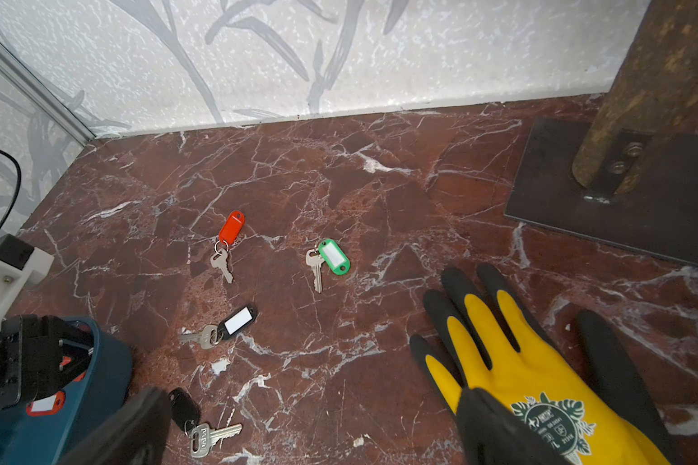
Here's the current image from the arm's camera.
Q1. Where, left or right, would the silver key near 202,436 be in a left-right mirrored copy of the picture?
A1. right

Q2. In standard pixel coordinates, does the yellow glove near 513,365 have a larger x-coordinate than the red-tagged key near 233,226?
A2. yes

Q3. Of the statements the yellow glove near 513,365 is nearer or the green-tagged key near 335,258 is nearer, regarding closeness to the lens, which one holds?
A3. the yellow glove is nearer

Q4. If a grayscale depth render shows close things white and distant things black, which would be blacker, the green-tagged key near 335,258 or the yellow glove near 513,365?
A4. the green-tagged key

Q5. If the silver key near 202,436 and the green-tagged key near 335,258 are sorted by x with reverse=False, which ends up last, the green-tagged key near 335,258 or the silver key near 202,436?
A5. the green-tagged key

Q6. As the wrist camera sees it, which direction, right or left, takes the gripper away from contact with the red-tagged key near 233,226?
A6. right

